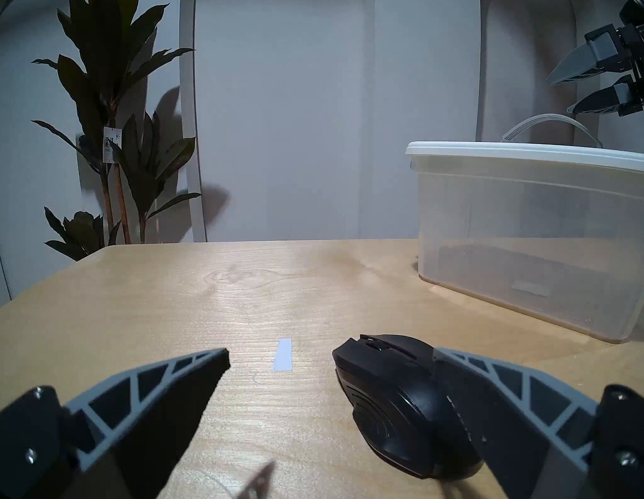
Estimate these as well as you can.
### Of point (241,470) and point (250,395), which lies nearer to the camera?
Point (241,470).

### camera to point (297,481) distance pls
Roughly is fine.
14 centimetres.

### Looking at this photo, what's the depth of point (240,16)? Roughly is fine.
131 centimetres.

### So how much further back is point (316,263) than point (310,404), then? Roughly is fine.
27 centimetres.

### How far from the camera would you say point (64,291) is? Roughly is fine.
37 centimetres.

